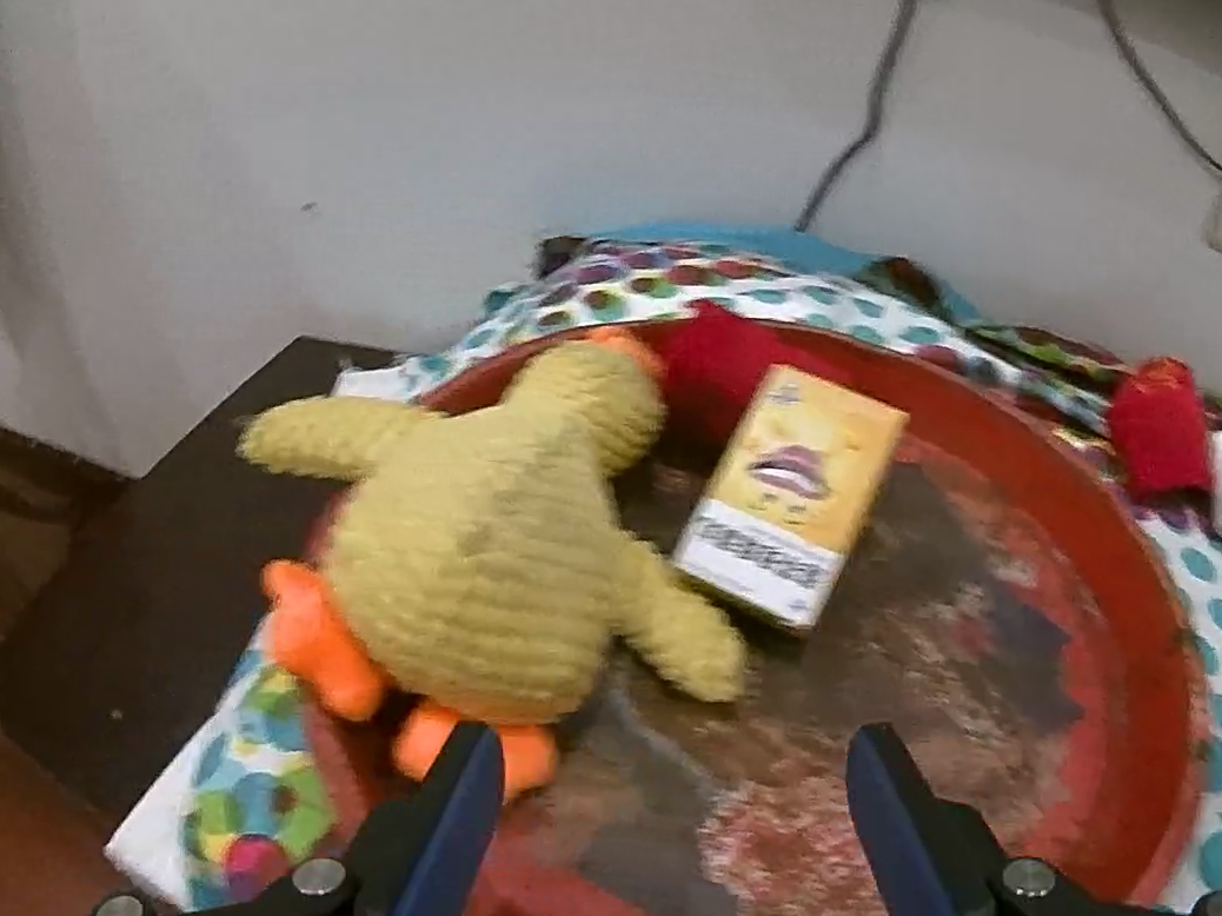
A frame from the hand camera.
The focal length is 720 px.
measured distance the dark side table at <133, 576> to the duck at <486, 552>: 430 mm
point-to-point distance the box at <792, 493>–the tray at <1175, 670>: 162 mm
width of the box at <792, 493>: 55 mm
